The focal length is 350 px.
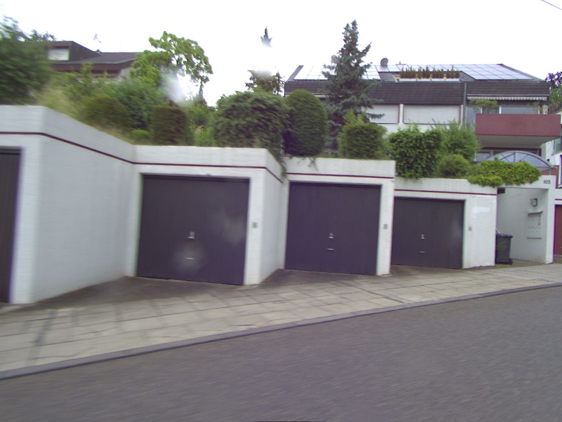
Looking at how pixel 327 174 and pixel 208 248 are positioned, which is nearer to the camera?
pixel 208 248

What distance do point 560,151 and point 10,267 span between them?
41.7 metres

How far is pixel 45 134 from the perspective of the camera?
536cm

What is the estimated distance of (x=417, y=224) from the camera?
441 inches

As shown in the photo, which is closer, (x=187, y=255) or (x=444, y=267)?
(x=187, y=255)

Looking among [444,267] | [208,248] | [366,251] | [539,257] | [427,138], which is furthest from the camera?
[539,257]

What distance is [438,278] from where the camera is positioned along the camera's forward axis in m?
7.76

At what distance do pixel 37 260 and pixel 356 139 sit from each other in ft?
23.9

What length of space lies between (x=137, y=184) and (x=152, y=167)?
57 centimetres

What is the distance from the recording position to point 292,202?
30.6ft

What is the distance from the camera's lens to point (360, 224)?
354 inches

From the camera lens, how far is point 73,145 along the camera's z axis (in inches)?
232

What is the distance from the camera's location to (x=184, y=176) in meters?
7.47

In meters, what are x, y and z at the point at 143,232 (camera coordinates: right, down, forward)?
(-2.96, 0.44, 7.50)

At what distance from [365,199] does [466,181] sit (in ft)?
13.6

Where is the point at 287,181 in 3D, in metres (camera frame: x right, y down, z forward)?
(0.16, -0.76, 9.24)

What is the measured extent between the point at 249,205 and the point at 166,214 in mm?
1861

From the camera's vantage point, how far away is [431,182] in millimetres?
11012

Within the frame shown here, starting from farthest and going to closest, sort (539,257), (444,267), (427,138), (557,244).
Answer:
(557,244) → (539,257) → (427,138) → (444,267)

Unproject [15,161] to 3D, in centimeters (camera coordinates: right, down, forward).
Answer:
(-414, -73, 548)

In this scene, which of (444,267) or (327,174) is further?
(444,267)

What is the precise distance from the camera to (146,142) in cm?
745

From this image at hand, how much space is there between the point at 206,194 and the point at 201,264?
1413mm
